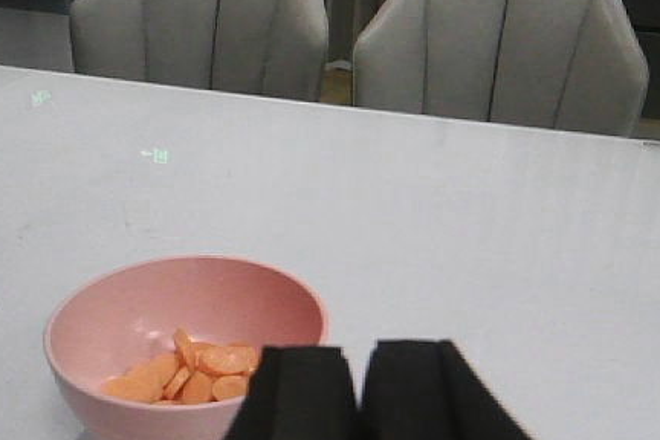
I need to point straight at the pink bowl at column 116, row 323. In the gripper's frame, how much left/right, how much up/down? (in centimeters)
Left by 12.8 centimeters, down by 14.0 centimeters.
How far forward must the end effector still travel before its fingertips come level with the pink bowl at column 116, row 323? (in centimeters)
Around 26.5 centimeters.
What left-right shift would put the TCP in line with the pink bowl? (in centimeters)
Left by 12.8 centimeters.
